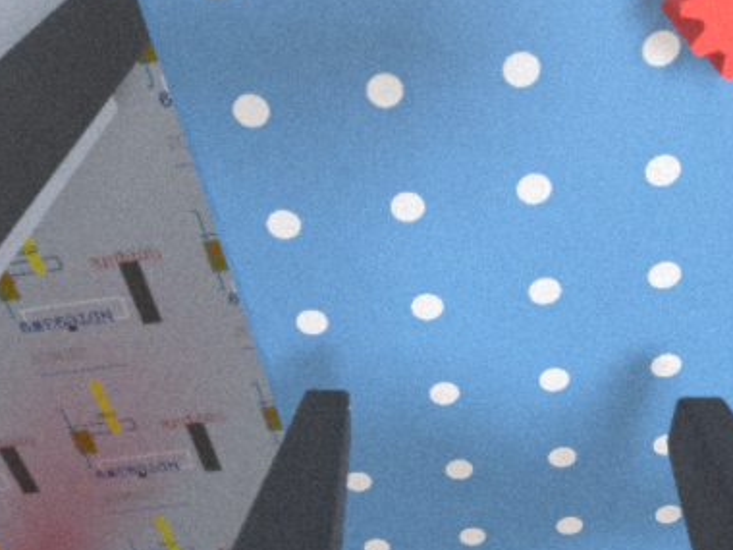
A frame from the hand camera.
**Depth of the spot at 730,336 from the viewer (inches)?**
From the lens, the spot at 730,336 is about 6.0 inches away.

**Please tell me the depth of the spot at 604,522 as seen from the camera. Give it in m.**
The distance between the lens and the spot at 604,522 is 0.181 meters.

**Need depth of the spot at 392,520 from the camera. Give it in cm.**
The camera is separated from the spot at 392,520 by 18.3 centimeters.

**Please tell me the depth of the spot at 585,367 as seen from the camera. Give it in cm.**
The spot at 585,367 is at a depth of 15.7 centimeters.

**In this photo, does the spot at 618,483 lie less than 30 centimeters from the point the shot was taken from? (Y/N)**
Y

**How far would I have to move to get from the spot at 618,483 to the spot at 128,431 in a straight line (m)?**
The distance separating the spot at 618,483 and the spot at 128,431 is roughly 1.218 meters.

